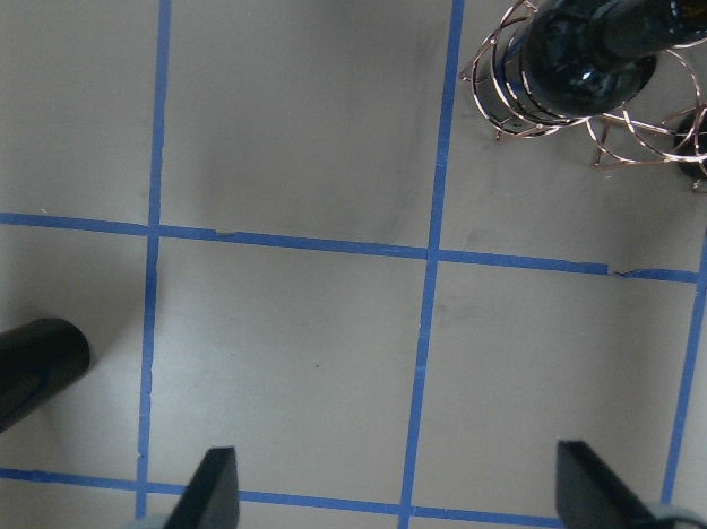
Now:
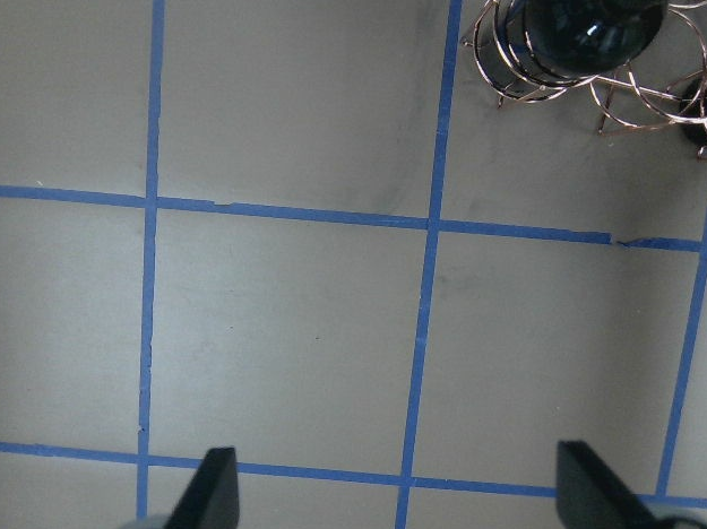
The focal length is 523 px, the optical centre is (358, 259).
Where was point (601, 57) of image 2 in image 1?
[596, 100]
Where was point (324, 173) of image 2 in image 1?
[324, 203]
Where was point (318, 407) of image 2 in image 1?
[317, 435]
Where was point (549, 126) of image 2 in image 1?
[546, 158]
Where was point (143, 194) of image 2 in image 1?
[145, 223]
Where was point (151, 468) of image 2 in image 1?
[149, 495]
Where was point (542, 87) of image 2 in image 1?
[539, 126]
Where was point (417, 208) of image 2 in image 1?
[417, 238]
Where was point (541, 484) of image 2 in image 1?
[542, 514]
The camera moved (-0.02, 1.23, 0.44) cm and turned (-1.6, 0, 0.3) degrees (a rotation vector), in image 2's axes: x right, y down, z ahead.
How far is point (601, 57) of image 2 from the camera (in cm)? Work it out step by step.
In image 1: (596, 100)
Lens distortion: small
Without the rotation = (596, 100) rotated by (1.6, 0, -0.3) degrees = (597, 83)
Parallax in y = 83 - 57 = 26 px
Pixels from centre = 83 - 259 = -176 px
Depth = (focal length * move down - pixels from centre * move ahead) / parallax = (523 * 1.23 - (-176) * 0.44) / 26 = (643.29 - (-77.44)) / 26 = 720.73 / 26 = 27.7 cm
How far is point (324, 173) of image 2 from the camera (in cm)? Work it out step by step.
In image 1: (324, 203)
Lens distortion: small
Without the rotation = (324, 203) rotated by (1.6, 0, -0.3) degrees = (324, 188)
Parallax in y = 188 - 173 = 15 px
Pixels from centre = 188 - 259 = -71 px
Depth = (focal length * move down - pixels from centre * move ahead) / parallax = (523 * 1.23 - (-71) * 0.44) / 15 = (643.29 - (-31.24)) / 15 = 674.53 / 15 = 45.0 cm
